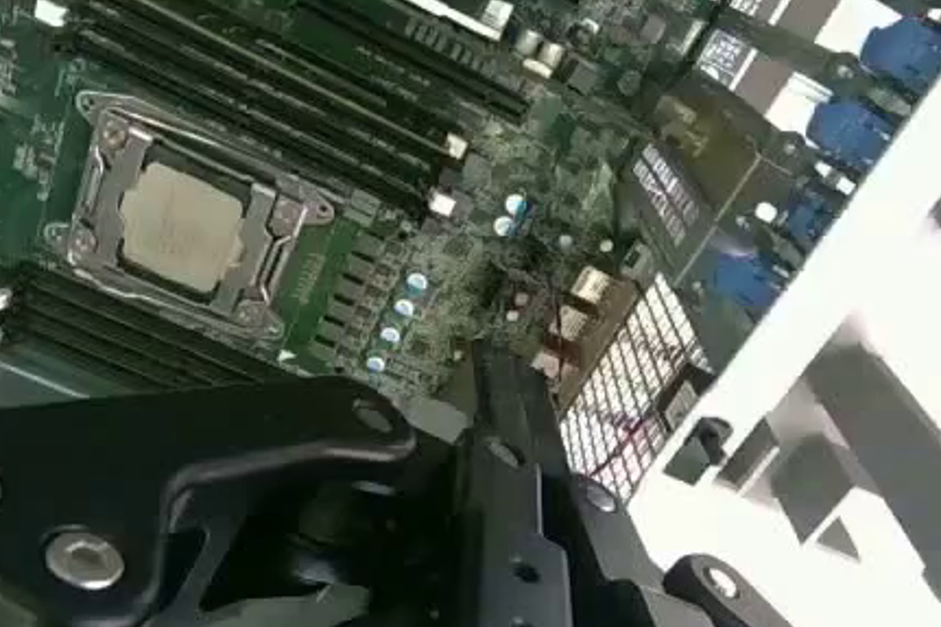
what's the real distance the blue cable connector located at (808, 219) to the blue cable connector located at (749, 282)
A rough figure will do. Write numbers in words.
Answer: two centimetres
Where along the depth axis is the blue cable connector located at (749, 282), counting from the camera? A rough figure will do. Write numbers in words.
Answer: twenty-two centimetres
